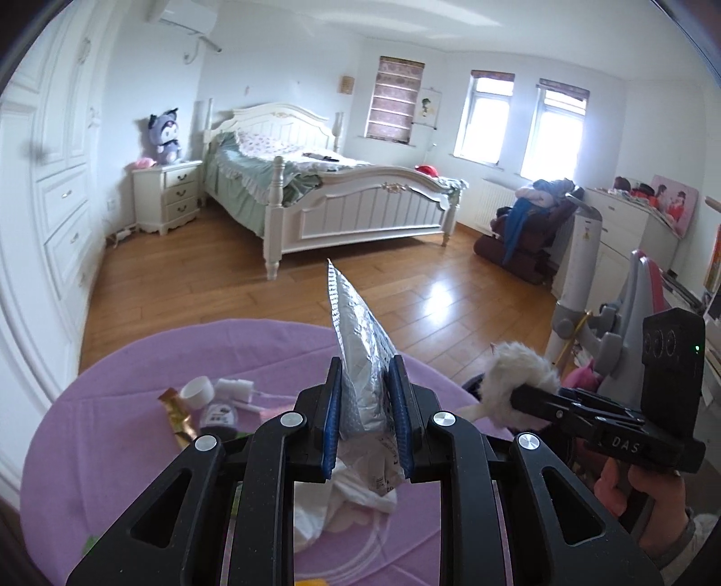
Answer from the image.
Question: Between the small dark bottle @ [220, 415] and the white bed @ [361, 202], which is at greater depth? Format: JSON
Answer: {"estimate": "white bed"}

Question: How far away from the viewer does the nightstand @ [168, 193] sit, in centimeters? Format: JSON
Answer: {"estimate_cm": 183.4}

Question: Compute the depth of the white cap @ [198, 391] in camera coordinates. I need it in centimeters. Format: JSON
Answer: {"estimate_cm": 22.8}

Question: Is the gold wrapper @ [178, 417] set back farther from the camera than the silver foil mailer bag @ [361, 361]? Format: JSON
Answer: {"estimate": true}

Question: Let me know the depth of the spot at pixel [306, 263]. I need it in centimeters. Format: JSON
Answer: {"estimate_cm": 183.0}

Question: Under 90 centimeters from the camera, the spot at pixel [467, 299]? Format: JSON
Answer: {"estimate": false}

